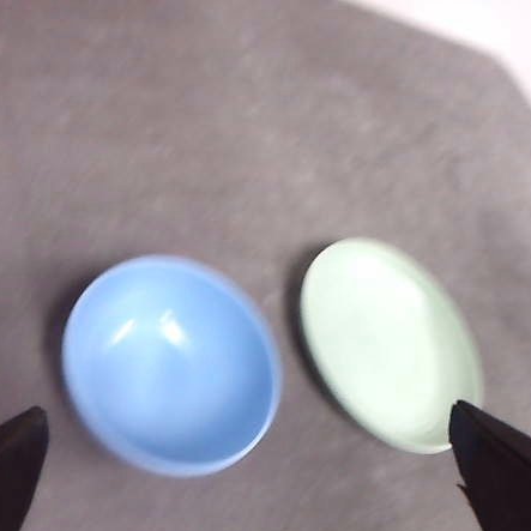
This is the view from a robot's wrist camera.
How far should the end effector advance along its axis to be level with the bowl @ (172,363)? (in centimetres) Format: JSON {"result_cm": 22.8}
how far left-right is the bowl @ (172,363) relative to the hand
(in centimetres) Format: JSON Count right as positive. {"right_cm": -5.6}
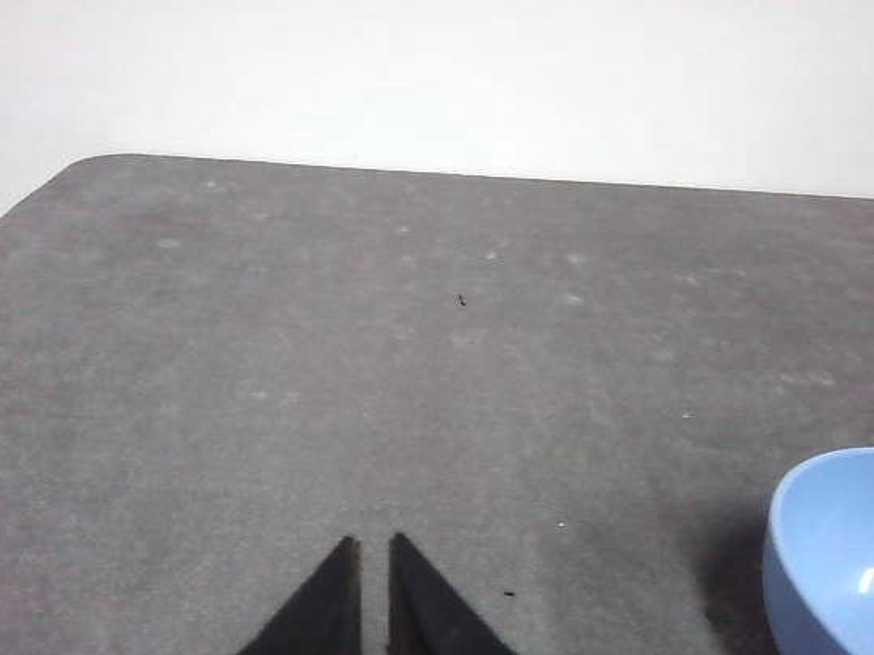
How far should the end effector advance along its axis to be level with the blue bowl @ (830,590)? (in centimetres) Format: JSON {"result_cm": 11.6}
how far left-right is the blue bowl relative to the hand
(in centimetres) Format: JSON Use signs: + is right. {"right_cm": 16.4}
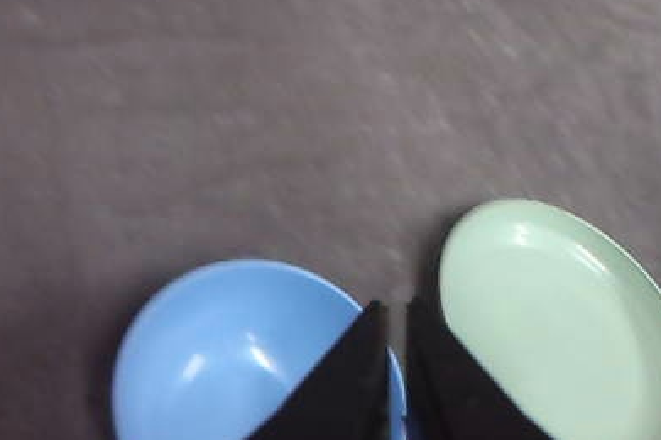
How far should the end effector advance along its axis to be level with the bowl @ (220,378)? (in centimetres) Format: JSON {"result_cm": 21.6}
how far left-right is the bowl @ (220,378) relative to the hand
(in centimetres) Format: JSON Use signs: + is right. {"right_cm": -9.1}
